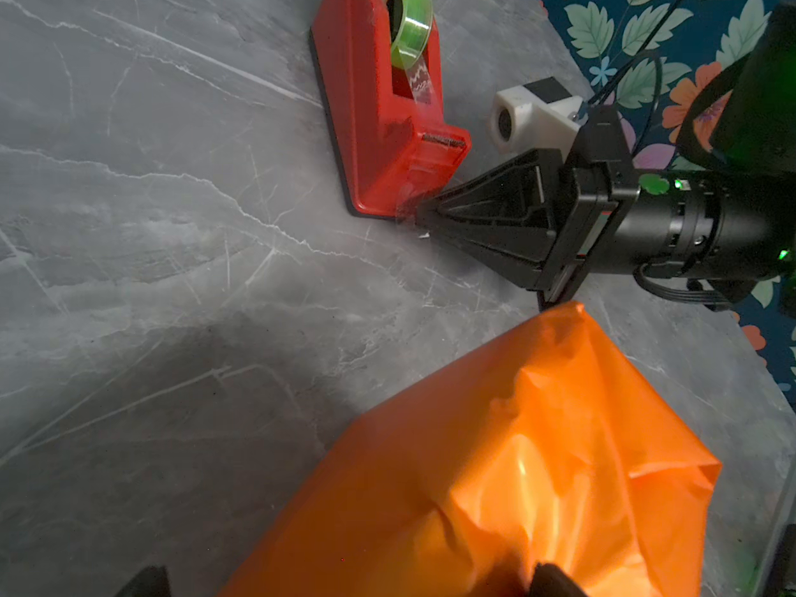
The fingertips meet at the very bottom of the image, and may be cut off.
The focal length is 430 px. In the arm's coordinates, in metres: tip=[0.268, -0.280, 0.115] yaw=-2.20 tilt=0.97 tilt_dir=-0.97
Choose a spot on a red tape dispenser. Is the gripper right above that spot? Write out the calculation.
Red tape dispenser: at (374, 37)
Going straight down, the gripper lands at: (357, 585)
Offset right in the picture ≈ 0.032 m
Offset up in the picture ≈ 0.262 m
Picture right, in the arm's axes = (cos(yaw), sin(yaw)) = (cos(-2.20), sin(-2.20)) = (-0.589, -0.808)
Picture up, in the arm's axes = (-sin(yaw), cos(yaw)) = (0.808, -0.589)
Move = offset right × picture right + offset up × picture up = 0.032 × (-0.589, -0.808) + 0.262 × (0.808, -0.589) = (0.193, -0.180) m
New position = tip + move = (0.268, -0.280) + (0.193, -0.180) = (0.461, -0.460) m
Distance to move = √(0.193² + (-0.180)²) = 0.264 m
Lined up (within 0.02 m)? 0.264 ≥ 0.02, so no
